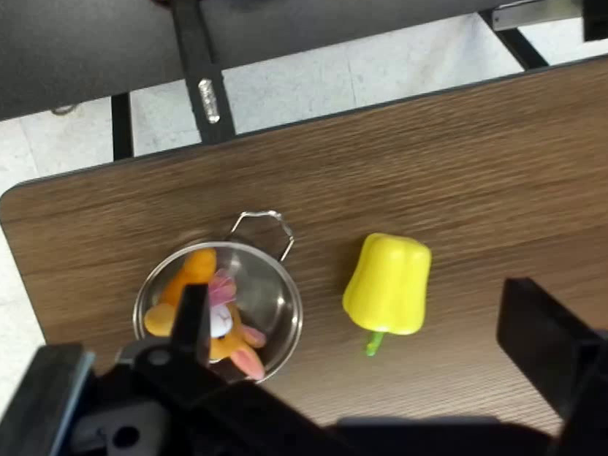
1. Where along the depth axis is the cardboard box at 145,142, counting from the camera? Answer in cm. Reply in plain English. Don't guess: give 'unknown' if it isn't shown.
unknown
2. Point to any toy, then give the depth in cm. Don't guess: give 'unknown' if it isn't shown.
230,343, 30.7 cm
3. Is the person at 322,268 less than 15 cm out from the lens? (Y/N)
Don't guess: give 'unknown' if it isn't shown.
unknown
